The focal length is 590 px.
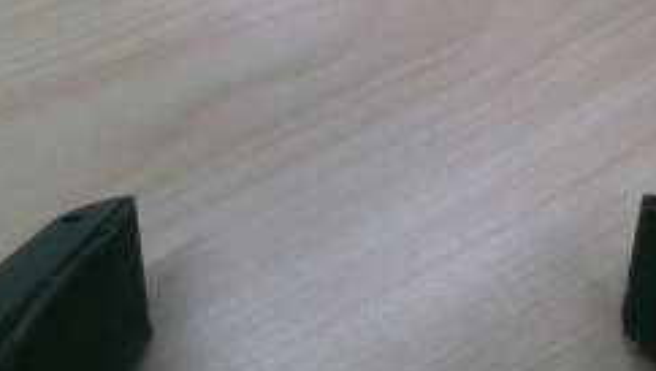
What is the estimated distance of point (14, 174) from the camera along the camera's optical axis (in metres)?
0.116

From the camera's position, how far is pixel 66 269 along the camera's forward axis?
0.070m

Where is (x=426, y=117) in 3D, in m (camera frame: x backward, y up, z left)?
(-0.122, 0.014, -0.020)

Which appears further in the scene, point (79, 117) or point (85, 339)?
point (79, 117)

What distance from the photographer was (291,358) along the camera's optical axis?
99 mm

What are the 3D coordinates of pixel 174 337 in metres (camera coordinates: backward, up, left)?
(-0.101, -0.026, 0.026)

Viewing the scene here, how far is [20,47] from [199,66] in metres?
0.041

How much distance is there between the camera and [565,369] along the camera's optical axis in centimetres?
9.7

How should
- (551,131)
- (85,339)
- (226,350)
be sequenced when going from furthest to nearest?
(551,131) > (226,350) > (85,339)

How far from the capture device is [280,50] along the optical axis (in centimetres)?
13.1

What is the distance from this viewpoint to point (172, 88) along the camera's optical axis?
12.6 cm

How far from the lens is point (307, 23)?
0.135 meters

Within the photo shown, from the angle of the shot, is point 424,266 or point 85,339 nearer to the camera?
point 85,339

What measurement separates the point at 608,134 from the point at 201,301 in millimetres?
87

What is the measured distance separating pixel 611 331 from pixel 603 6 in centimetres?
7.8

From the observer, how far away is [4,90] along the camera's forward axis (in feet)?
0.411

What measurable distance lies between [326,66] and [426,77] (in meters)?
0.022

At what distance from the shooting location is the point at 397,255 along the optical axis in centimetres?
10.7

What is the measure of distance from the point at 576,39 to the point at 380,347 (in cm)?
8.3

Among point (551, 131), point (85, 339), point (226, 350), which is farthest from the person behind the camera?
point (551, 131)

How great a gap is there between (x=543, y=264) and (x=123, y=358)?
0.073 metres

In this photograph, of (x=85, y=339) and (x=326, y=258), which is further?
(x=326, y=258)

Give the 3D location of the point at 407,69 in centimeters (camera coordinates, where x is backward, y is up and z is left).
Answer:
(-12.8, 2.5, -1.7)
